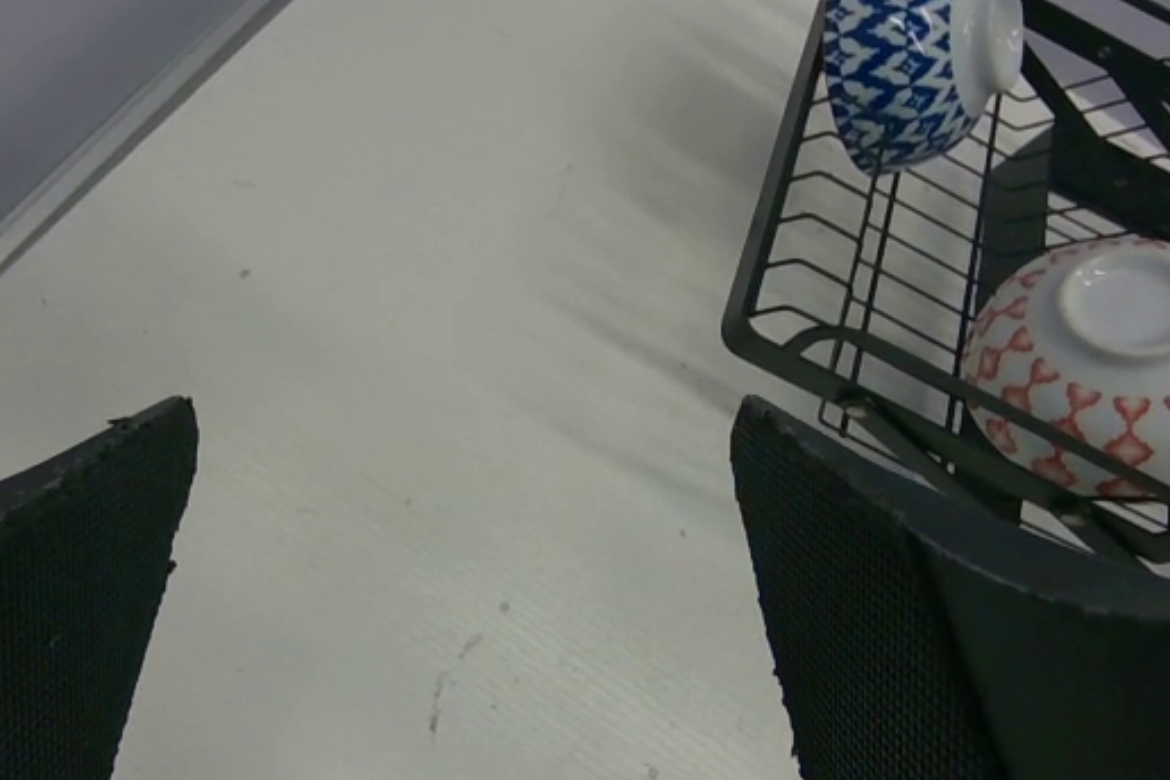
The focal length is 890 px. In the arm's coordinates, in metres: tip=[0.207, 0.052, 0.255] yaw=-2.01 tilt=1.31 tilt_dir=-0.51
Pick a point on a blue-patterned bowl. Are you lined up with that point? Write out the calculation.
Blue-patterned bowl: pixel (923, 28)
Spot straight below the gripper: (328, 640)
Offset right in the image ≈ 0.206 m
Offset up in the image ≈ 0.218 m
Image right, in the arm's axes = (cos(yaw), sin(yaw)) = (cos(-2.01), sin(-2.01)) = (-0.425, -0.905)
Image up, in the arm's axes = (-sin(yaw), cos(yaw)) = (0.905, -0.425)
Move = offset right × image right + offset up × image up = 0.206 × (-0.425, -0.905) + 0.218 × (0.905, -0.425) = (0.110, -0.279) m
New position = tip + move = (0.207, 0.052) + (0.110, -0.279) = (0.317, -0.227) m
Length of the move = √(0.110² + (-0.279)²) = 0.300 m
Lined up (within 0.02 m)? 0.300 ≥ 0.02, so no
